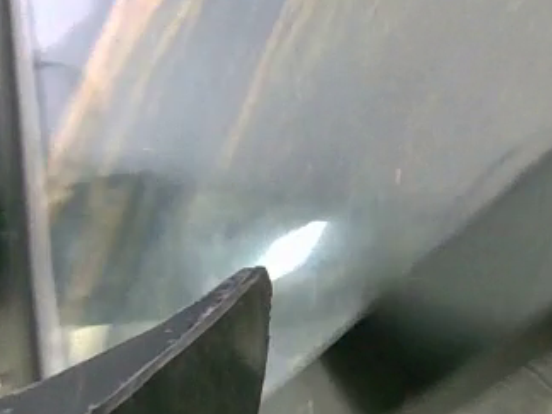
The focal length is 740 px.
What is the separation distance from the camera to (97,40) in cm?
37.3

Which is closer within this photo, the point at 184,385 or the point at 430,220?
the point at 184,385

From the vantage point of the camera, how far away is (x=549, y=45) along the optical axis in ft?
0.509

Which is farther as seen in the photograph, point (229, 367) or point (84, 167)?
point (84, 167)

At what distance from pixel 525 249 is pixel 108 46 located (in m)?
0.265

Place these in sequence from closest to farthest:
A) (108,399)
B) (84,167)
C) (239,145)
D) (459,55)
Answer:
(108,399)
(459,55)
(239,145)
(84,167)

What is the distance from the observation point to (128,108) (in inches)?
13.28

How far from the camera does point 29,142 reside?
43.8 cm

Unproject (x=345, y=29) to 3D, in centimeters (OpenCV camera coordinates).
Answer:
(2.1, -5.2, 21.7)

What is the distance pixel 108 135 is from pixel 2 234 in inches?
4.62

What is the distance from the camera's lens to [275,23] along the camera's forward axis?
0.811ft

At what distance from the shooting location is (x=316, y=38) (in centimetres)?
22.8

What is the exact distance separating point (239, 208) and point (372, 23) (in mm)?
82

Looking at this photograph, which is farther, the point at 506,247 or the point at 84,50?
the point at 84,50

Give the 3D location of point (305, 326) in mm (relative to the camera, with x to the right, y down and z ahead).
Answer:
(10, 35, 220)

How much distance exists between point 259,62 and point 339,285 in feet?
0.284

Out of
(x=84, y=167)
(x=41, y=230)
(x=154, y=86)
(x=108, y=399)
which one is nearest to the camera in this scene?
(x=108, y=399)

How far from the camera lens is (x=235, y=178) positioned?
26.0 centimetres

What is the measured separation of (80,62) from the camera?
389 millimetres

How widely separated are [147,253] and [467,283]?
0.179 meters

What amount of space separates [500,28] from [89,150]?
24.3 centimetres

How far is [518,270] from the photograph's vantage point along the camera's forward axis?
5.67 inches

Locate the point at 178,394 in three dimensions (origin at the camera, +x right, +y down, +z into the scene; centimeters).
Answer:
(-1.2, 2.4, 9.9)
